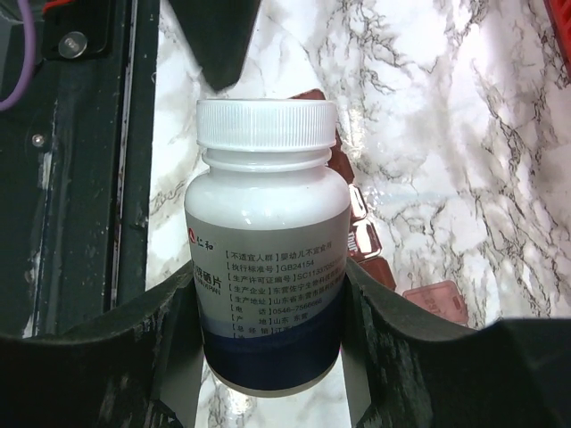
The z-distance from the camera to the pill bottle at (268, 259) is 9 centimetres.
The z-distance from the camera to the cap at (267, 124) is 8 centimetres.
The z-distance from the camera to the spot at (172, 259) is 29 centimetres.
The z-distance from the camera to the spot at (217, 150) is 9 centimetres.
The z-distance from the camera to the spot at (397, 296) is 10 centimetres.
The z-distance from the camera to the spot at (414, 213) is 28 centimetres.
